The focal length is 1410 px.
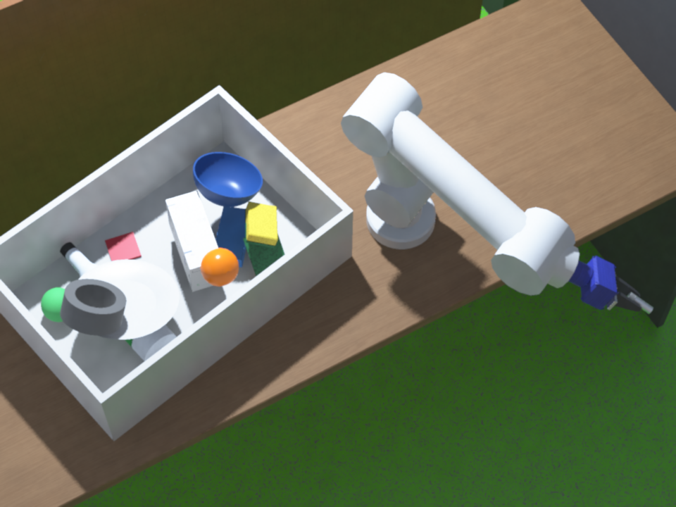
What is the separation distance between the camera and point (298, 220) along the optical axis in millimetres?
2867

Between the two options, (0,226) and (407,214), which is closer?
(407,214)

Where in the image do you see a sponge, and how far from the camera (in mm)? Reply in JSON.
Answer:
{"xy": [261, 224], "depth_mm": 2711}

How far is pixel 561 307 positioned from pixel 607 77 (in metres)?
0.74

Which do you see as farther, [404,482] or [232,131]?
[404,482]

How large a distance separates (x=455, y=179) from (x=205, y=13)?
885mm

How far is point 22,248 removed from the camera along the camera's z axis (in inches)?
106.49

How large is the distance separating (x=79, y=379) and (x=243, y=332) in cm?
34.9

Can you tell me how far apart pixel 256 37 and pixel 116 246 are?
0.72 meters

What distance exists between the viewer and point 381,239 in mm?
2824

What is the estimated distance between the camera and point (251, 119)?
2.79m

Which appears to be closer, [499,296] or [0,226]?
[0,226]

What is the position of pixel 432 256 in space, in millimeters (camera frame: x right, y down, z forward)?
(189, 6, 2828)

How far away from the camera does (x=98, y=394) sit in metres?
2.48

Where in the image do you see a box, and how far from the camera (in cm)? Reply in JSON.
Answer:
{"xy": [232, 232], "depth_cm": 281.7}

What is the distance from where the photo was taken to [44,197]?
10.998 ft

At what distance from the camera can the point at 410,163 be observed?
2.56m

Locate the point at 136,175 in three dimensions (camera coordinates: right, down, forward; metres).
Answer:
(-0.402, -0.156, 2.816)

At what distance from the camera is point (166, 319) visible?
8.613ft
